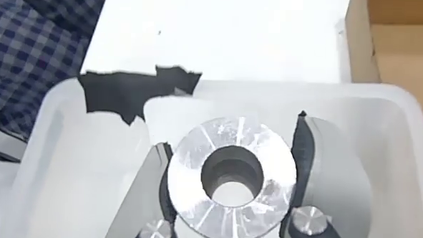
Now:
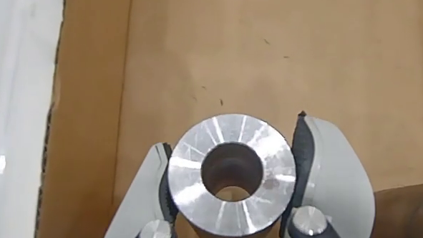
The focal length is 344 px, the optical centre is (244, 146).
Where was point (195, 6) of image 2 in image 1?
hidden
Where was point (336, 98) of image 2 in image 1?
out of view
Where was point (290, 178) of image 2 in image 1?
moved
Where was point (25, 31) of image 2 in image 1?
out of view
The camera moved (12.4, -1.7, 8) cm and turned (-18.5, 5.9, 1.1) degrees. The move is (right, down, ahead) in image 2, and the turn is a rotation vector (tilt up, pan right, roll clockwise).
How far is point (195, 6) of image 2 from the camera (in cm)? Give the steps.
In image 1: hidden, so can't triangulate
Estimated depth ≈ 18.3 cm
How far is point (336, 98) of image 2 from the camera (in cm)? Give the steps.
In image 1: out of view, so can't triangulate
Estimated depth ≈ 17.8 cm
